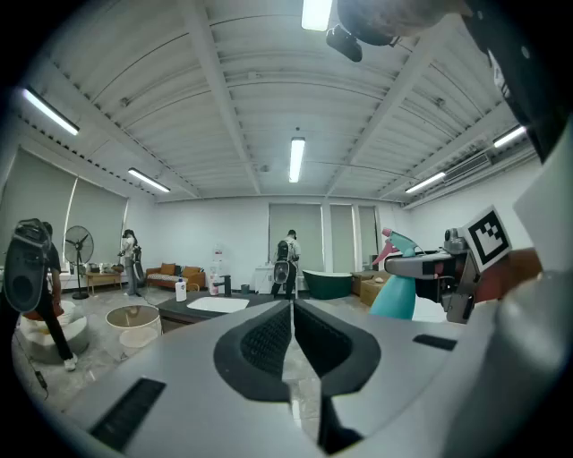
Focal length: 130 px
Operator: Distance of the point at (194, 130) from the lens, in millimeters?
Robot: 1488 mm
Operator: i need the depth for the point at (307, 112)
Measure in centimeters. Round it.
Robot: 139 cm
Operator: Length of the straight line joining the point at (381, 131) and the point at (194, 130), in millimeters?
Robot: 2794 mm
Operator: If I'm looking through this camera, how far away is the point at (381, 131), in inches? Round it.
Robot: 60 in
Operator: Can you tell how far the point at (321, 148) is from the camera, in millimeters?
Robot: 2073 mm
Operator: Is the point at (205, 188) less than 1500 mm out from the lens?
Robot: No
